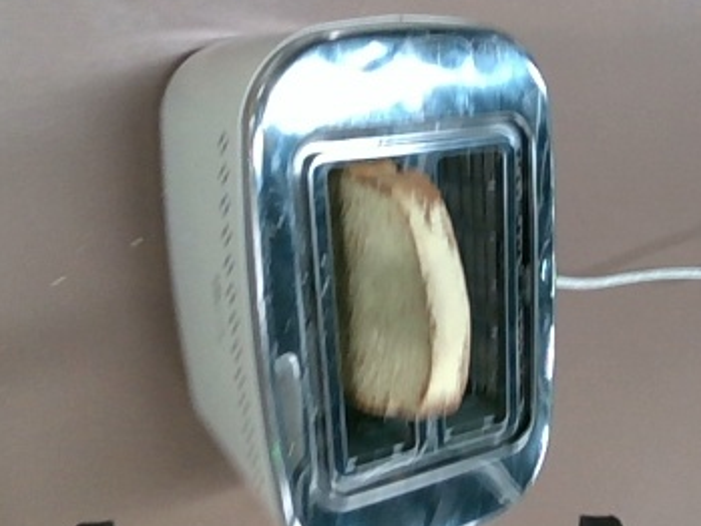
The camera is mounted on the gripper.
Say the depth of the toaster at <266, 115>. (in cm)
I'd say 30.0 centimetres.

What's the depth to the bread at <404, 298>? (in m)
It's about 0.307 metres away.

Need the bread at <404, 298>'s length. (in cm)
10.3 centimetres or so.

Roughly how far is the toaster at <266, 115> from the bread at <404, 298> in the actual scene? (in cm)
8.9 centimetres or so.

